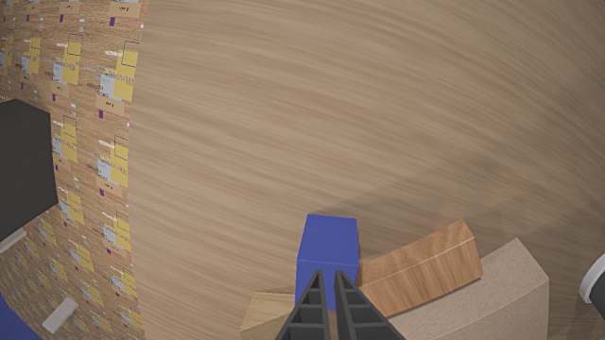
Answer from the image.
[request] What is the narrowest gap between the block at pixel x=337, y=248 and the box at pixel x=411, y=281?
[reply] 0.008 metres.
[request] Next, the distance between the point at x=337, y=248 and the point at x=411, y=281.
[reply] 0.086 metres.
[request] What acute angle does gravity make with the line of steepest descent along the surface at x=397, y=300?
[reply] 90°.
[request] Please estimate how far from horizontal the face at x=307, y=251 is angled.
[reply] 90°.
